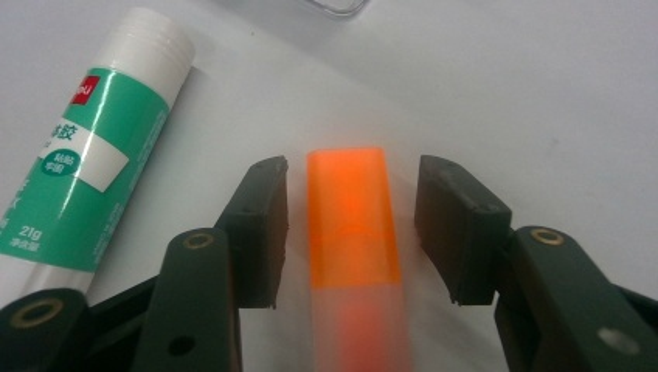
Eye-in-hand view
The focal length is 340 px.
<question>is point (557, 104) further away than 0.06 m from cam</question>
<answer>Yes</answer>
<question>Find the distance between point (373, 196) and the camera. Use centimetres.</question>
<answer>~9.6 cm</answer>
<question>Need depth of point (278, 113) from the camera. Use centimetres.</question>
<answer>~12.4 cm</answer>
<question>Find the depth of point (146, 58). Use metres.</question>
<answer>~0.106 m</answer>
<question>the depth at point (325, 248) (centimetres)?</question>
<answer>~9.2 cm</answer>
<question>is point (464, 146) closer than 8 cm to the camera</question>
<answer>No</answer>
